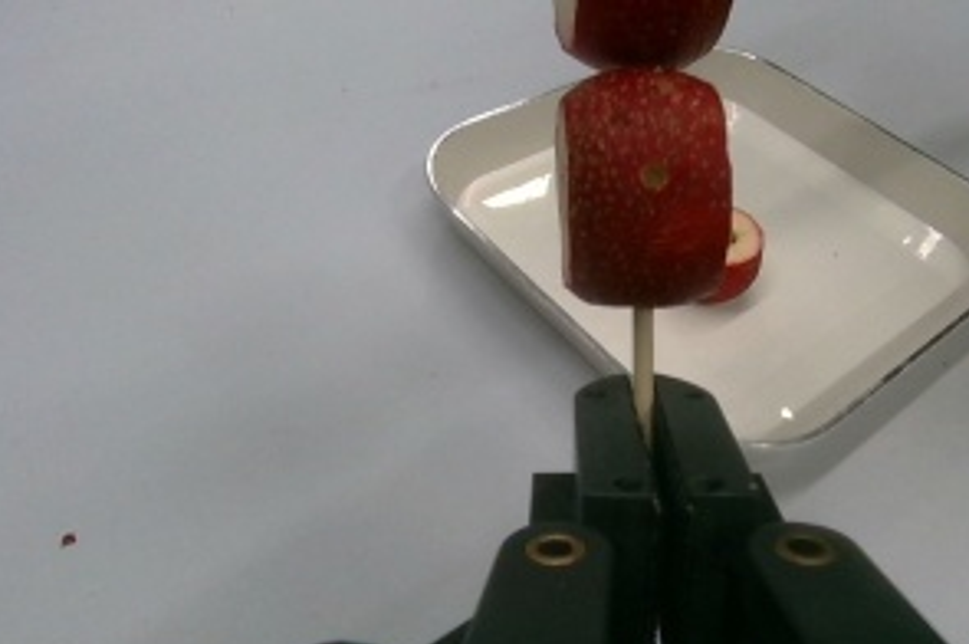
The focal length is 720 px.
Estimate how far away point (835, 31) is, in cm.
33.7
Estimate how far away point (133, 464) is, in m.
0.17
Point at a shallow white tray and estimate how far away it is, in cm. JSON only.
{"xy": [895, 244], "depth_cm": 23.9}
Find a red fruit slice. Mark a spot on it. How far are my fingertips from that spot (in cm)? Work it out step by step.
Where the fingertips would meet: pixel (626, 442), depth ≈ 11.4 cm
Red fruit slice: pixel (638, 123), depth ≈ 8.2 cm
Ahead = object depth - fingertip depth = 8.2 - 11.4 = -3.2 cm
Right of the fingertips ≈ -0.1 cm
Down from the fingertips ≈ -3.9 cm
Distance = √(ahead² + right² + down²) = √((-3.2)² + (-0.1)² + (-3.9)²) = 5.0 cm
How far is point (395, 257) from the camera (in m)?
0.22
